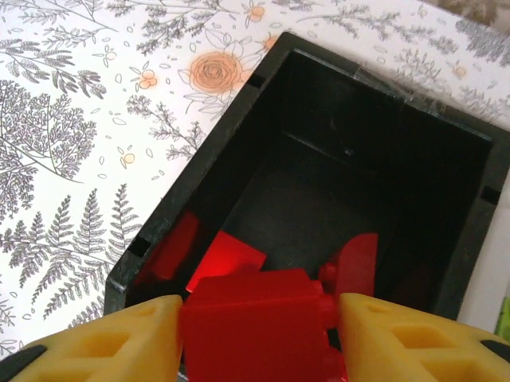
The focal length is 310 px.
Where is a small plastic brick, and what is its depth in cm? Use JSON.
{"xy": [229, 256], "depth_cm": 17.4}
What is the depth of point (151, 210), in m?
0.205
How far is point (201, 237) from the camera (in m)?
0.171
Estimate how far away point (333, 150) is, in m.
0.211
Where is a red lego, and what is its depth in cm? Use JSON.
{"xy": [253, 326], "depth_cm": 8.0}
